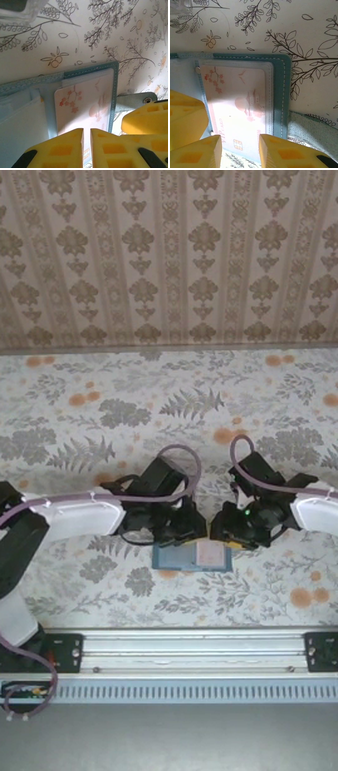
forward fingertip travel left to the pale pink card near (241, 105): 0.025m
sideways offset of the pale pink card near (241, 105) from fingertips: Right: 0.001m
